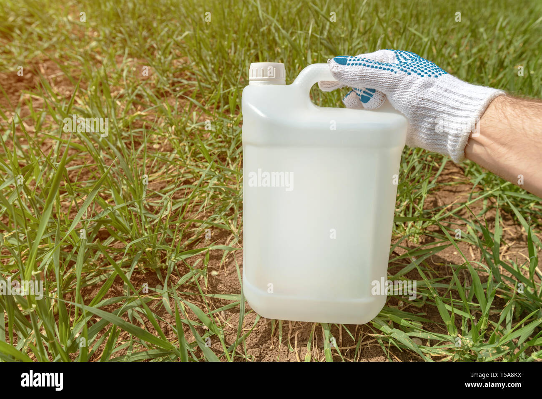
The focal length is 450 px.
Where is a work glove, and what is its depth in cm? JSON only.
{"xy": [414, 97], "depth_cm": 51.4}
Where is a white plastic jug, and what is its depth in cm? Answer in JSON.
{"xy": [315, 199], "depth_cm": 49.3}
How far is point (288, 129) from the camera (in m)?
0.48
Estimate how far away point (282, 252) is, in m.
0.51
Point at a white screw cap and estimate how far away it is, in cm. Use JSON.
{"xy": [267, 74], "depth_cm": 50.0}
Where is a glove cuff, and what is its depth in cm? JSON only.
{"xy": [455, 116], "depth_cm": 51.2}
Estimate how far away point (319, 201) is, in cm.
49.3
